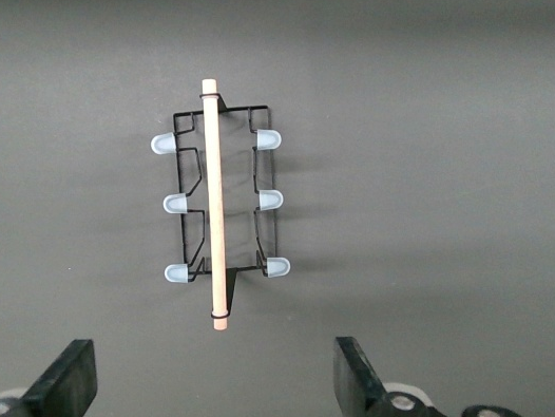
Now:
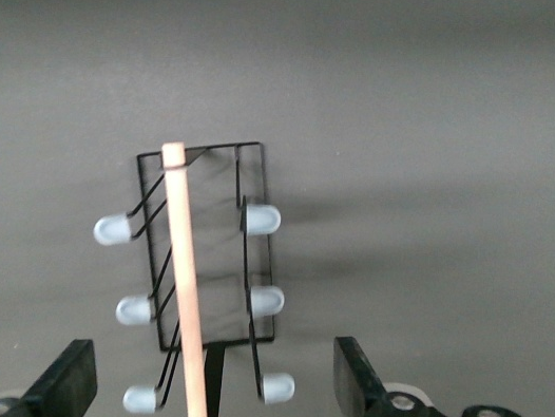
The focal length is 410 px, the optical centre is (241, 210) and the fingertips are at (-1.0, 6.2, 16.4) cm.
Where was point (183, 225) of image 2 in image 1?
[215, 140]
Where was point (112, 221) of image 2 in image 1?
[165, 138]
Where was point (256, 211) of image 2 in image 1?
[264, 133]
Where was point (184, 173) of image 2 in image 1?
[216, 101]
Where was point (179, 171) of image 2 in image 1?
[214, 98]
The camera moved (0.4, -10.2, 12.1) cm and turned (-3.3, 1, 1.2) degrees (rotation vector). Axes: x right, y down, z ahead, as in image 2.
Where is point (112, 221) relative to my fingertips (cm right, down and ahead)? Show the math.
Match in image 1: (165, 138)
Lens distortion: small
Corrected for the turn = (165, 138) rotated by (3.3, -1, -1.2) degrees = (155, 115)
Disparity in y = 115 - 221 = -106 px
Pixels from centre = 115 - 210 = -95 px
Depth = (focal length * move down - pixels from centre * move ahead) / disparity = (410 * (-10.2) - (-95) * 12.1) / (-106) = (-4182 - (-1149.5)) / (-106) = -3032.5 / (-106) = 28.6 cm
Right of the camera = (x - centre x) * depth / focal length = (112 - 241) * 28.6 / 410 = -9.0 cm
Down from the camera = (y - centre y) * depth / focal length = (221 - 210) * 28.6 / 410 = 0.8 cm
From the fingertips = (right, down, depth) - fingertips = (-9.0, 0.8, 28.6) - (-1.0, 6.2, 16.4) = (-8.0, -5.4, 12.2) cm
Between the fingers? no
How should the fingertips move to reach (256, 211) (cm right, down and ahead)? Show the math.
Match in image 1: (264, 133)
Lens distortion: small
Corrected for the turn = (264, 133) rotated by (3.3, -1, -1.2) degrees = (255, 108)
Disparity in y = 108 - 211 = -103 px
Pixels from centre = 108 - 210 = -102 px
Depth = (focal length * move down - pixels from centre * move ahead) / disparity = (410 * (-10.2) - (-102) * 12.1) / (-103) = (-4182 - (-1234.2)) / (-103) = -2947.8 / (-103) = 28.6 cm
Right of the camera = (x - centre x) * depth / focal length = (256 - 241) * 28.6 / 410 = 1.0 cm
Down from the camera = (y - centre y) * depth / focal length = (211 - 210) * 28.6 / 410 = 0.1 cm
From the fingertips = (right, down, depth) - fingertips = (1.0, 0.1, 28.6) - (-1.0, 6.2, 16.4) = (2.0, -6.1, 12.2) cm
Between the fingers? no
